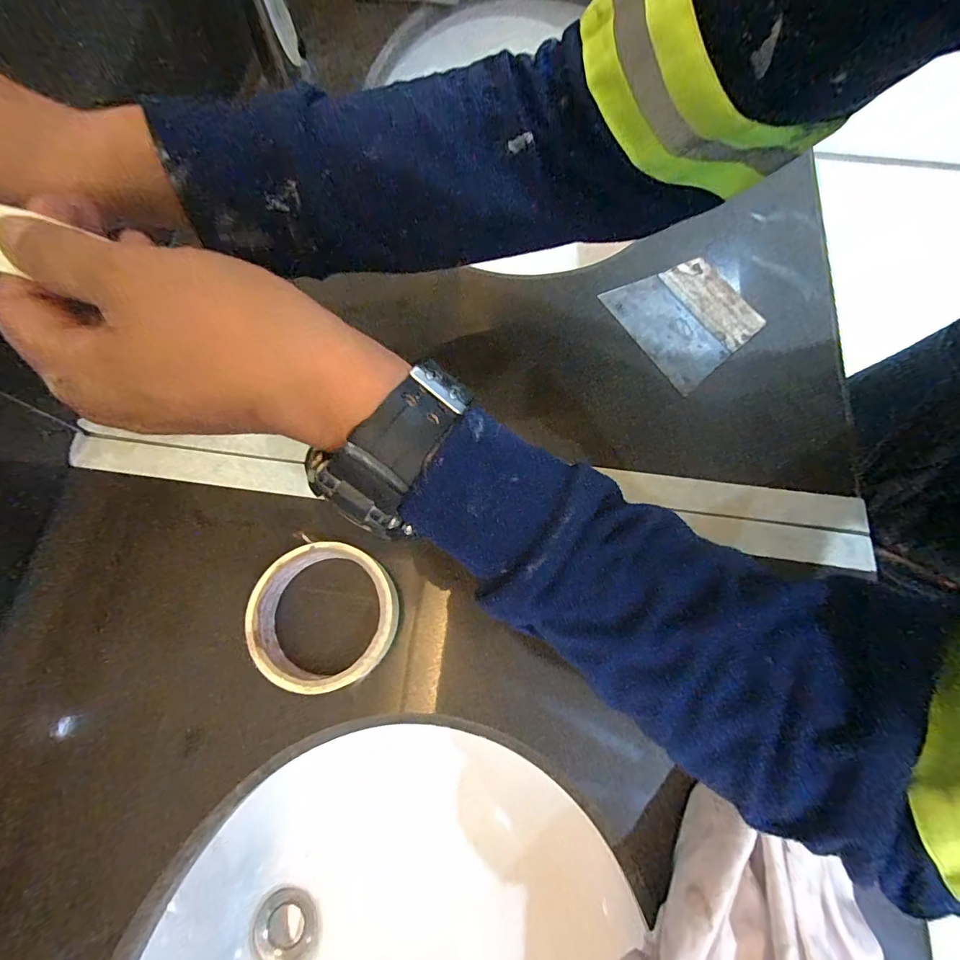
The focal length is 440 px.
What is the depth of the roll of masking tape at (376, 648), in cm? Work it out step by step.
Endpoints: (244, 619), (400, 619)
Actual span ≈ 10.1 cm
Apparent span = 400 - 244 = 156 px
Distance from the camera = focal length × actual span / apparent span = 440 × 10.1 / 156 = 28.5 cm
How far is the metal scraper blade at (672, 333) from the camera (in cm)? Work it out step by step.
Endpoints: (605, 292), (692, 392)
Actual span ≈ 11.1 cm
Apparent span = √((692 - 605)² + (392 - 292)²) = 133 px
Distance from the camera = focal length × actual span / apparent span = 440 × 11.1 / 133 = 36.7 cm
